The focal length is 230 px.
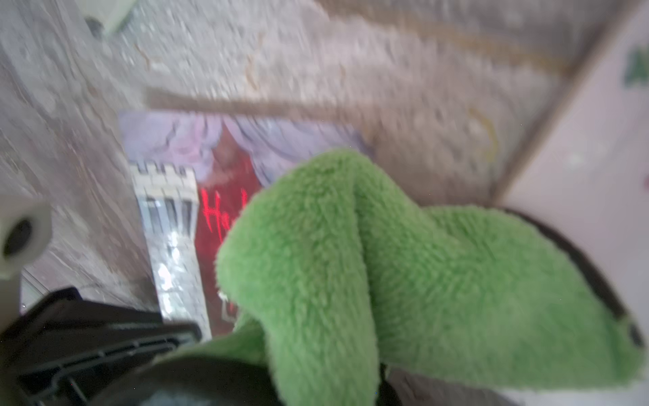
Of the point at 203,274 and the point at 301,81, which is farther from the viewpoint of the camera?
the point at 203,274

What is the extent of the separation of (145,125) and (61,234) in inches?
8.52

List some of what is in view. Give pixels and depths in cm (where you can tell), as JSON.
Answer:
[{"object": "green cloth", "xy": [386, 263]}, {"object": "cover", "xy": [169, 210], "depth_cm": 14.3}]

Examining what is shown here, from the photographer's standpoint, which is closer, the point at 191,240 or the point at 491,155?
the point at 491,155

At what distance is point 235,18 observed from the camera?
0.299 ft

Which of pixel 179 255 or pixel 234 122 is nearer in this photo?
pixel 234 122

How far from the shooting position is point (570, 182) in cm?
6.3

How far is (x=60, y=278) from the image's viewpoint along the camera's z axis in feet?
0.931

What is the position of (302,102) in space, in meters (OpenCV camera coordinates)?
(-0.008, -0.036, 0.090)

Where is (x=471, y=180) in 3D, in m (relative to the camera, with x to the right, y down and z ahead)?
(0.048, -0.006, 0.074)

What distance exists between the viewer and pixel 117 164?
0.156 meters

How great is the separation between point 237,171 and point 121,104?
9.2cm

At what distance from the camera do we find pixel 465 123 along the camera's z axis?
0.070 metres

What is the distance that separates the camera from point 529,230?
0.062m

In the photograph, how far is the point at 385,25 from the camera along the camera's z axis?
2.81 inches

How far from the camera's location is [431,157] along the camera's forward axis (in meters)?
0.077

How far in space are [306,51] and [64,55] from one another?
0.577ft

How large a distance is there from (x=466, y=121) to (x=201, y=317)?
0.189 meters
